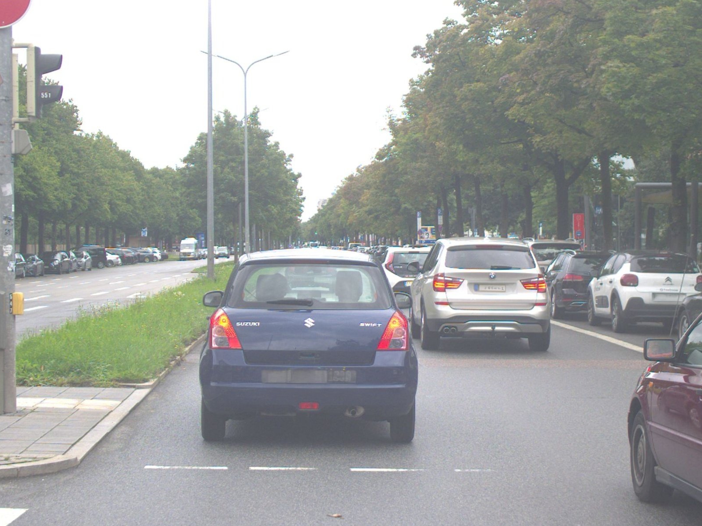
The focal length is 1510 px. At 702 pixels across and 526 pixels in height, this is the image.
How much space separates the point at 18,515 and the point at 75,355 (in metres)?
7.60

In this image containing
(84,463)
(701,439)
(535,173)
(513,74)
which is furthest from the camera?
(535,173)

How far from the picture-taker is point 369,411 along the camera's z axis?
10800 millimetres

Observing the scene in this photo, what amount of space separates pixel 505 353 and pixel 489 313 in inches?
43.1

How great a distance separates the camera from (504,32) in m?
46.6

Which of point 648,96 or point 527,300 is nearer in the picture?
point 527,300

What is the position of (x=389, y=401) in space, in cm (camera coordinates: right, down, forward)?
(27, 98, 1082)

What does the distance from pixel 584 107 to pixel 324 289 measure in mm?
25214

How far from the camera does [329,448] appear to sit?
11.3 meters

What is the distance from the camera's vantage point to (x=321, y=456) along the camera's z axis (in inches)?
442

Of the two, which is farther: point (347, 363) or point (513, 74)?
point (513, 74)

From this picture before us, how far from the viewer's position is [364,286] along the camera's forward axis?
11.9 m

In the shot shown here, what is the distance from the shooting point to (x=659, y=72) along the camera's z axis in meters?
27.2

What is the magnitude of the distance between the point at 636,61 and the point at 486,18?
68.7ft

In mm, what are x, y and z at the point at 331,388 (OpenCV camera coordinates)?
(-136, 892, 10812)

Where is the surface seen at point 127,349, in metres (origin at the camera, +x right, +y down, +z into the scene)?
(-2.46, 0.94, 16.61)

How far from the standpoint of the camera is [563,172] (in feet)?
161

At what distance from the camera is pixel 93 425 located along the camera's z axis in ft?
40.1

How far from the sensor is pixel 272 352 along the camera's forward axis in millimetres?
10843

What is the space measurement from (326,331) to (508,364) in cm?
931

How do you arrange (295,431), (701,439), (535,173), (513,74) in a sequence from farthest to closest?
(535,173), (513,74), (295,431), (701,439)

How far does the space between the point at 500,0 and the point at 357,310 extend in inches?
1506

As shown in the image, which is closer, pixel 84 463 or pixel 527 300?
pixel 84 463
